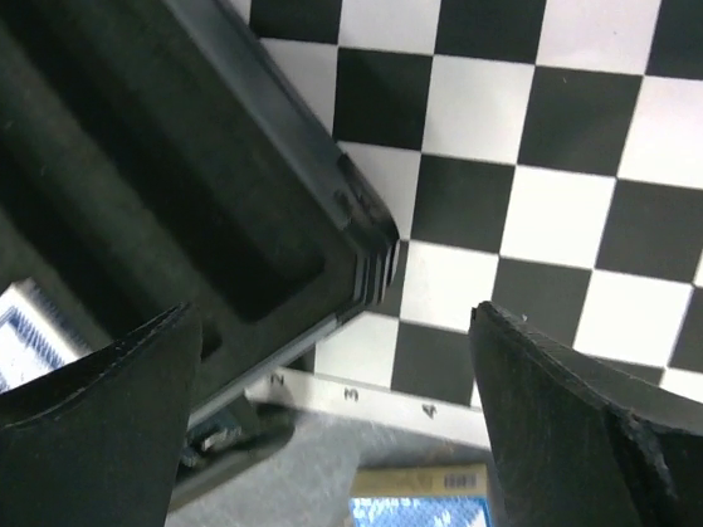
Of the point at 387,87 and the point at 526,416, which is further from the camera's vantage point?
the point at 387,87

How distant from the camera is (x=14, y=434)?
63 millimetres

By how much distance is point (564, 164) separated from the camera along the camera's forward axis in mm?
205

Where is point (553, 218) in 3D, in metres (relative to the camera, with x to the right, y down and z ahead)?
(0.079, -0.018, 0.212)

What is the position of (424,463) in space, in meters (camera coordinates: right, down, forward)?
(0.035, 0.096, 0.265)

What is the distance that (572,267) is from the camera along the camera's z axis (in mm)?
217

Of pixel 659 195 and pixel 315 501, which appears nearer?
pixel 659 195

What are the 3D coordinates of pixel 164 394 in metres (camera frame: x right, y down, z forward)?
(-0.040, 0.027, 0.114)

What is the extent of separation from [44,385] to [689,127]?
210mm

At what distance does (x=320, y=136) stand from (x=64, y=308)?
4.62 inches

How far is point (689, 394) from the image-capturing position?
225mm

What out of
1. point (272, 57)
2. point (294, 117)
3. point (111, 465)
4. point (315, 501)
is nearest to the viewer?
point (111, 465)

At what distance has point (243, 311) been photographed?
0.194m

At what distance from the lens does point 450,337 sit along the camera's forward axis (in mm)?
239

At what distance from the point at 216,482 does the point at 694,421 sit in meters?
0.251

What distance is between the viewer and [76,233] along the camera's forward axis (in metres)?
0.218

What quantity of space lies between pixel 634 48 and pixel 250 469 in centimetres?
26.0

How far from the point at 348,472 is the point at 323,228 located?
0.156 m

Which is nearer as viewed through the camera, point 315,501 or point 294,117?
point 294,117

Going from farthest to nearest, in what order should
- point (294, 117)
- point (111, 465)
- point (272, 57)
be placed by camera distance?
1. point (272, 57)
2. point (294, 117)
3. point (111, 465)

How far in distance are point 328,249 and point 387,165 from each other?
0.194ft

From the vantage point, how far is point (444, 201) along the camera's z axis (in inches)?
8.63

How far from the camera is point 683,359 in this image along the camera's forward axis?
0.220m
